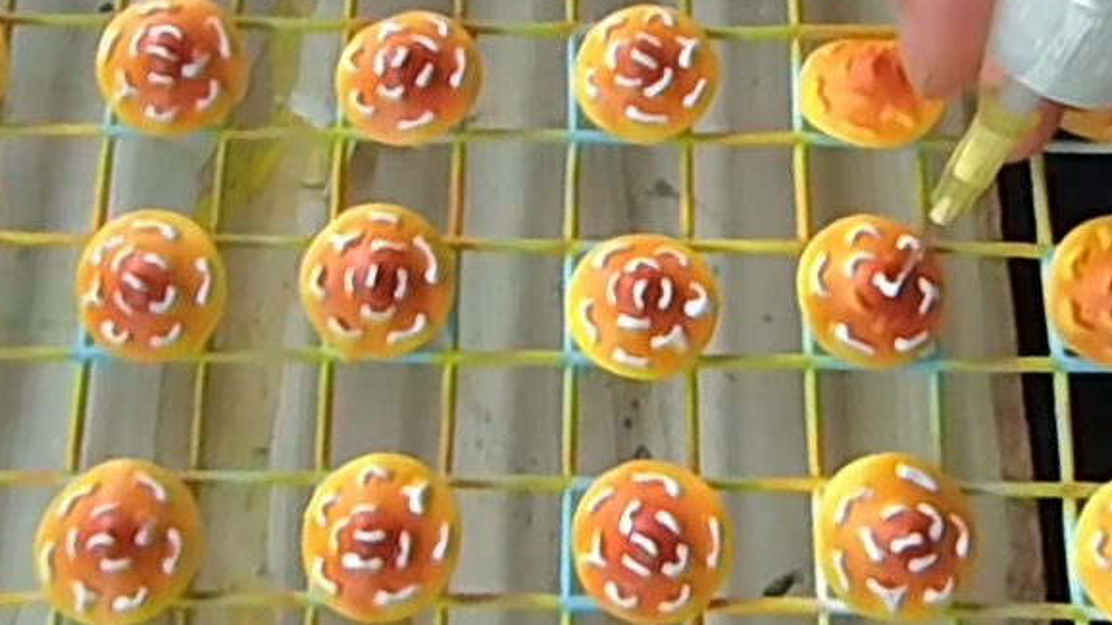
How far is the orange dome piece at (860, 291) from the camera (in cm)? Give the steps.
Edges: (869, 214), (869, 367)
Physical size ≈ 2.0 cm
Size in the image = 367 − 214 = 153 px
Focal length ≈ 1250 px
Depth = focal length × physical size / size in the image = 1250 × 2.0 / 153 = 16.3 cm
